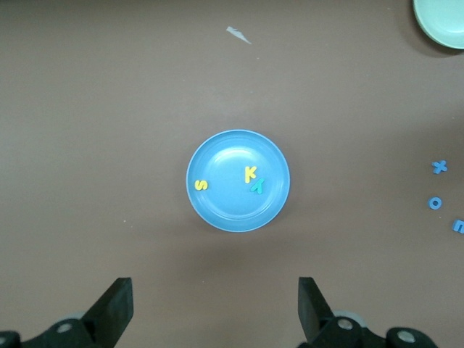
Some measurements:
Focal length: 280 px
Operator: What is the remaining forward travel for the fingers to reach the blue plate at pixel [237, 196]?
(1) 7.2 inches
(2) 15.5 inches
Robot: (2) 15.5 inches
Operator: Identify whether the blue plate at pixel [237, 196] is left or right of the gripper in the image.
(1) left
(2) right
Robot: (2) right
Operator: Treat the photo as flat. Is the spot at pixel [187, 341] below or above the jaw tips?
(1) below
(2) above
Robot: (1) below
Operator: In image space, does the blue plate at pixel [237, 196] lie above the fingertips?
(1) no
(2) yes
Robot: (2) yes
